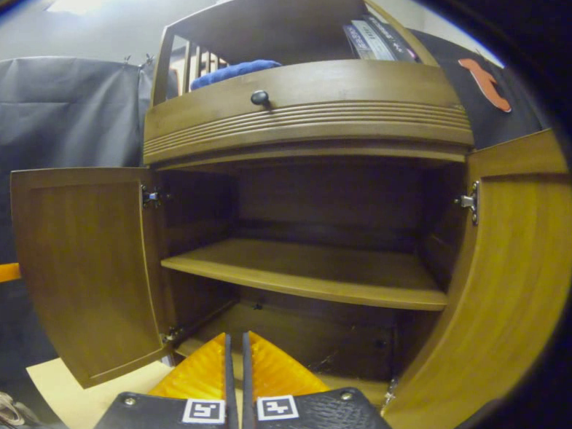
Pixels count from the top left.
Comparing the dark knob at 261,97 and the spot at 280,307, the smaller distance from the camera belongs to the dark knob at 261,97.
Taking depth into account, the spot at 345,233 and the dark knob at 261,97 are 394 mm apart.
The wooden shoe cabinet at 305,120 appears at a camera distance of 268 mm.
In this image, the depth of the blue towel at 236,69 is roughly 322 mm.
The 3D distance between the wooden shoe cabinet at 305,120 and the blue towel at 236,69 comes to 188 mm.
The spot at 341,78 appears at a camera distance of 250 mm.
